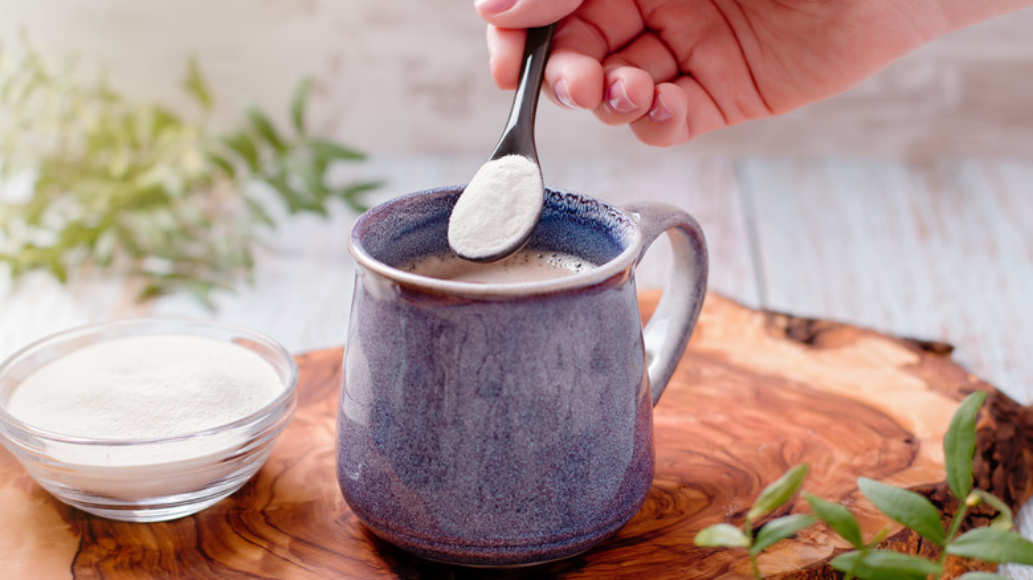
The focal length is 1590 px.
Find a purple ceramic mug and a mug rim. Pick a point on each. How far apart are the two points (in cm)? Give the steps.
Purple ceramic mug: at (507, 383), depth ≈ 43.1 cm
Mug rim: at (497, 286), depth ≈ 42.3 cm
Difference across the image ≈ 2.6 cm
Depth difference = 43.1 − 42.3 = 0.8 cm
Total distance = √(difference across the image² + depth difference²) = √(2.6² + 0.8²) = 2.7 cm
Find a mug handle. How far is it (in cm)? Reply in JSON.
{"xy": [676, 290], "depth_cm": 51.2}
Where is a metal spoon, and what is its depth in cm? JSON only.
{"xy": [506, 176], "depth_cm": 48.4}
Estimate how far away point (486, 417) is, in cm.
43.3
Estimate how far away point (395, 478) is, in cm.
44.5
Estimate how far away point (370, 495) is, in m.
0.453
